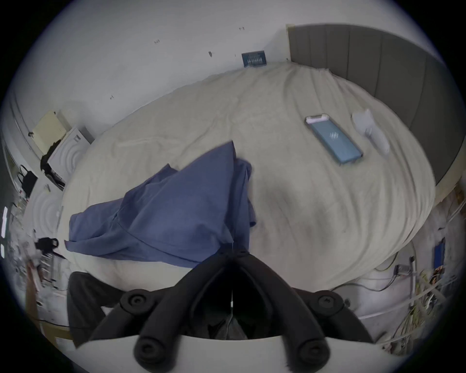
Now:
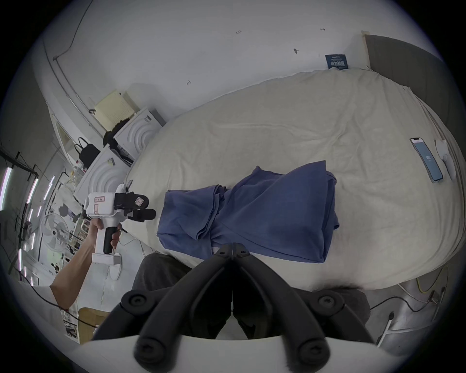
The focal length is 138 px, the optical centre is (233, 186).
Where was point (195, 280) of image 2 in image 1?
on the gripper
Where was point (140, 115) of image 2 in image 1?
[70, 135]
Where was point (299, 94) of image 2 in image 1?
[191, 99]
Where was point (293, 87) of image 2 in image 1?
[193, 92]
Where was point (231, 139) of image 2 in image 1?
[120, 157]
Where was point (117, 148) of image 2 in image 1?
[51, 173]
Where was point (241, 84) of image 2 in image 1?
[158, 94]
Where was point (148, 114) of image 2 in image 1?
[77, 134]
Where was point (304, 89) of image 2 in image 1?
[200, 92]
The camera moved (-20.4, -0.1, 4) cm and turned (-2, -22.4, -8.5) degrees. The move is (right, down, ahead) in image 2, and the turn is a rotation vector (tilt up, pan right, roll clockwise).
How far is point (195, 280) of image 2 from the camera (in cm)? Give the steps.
Match in image 1: it moves with the camera, so can't triangulate
Depth by eye ≈ 6.0 cm
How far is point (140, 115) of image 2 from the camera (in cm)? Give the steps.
Match in image 1: (70, 135)
Lens distortion: too large to triangulate
Depth by eye ≈ 116.2 cm
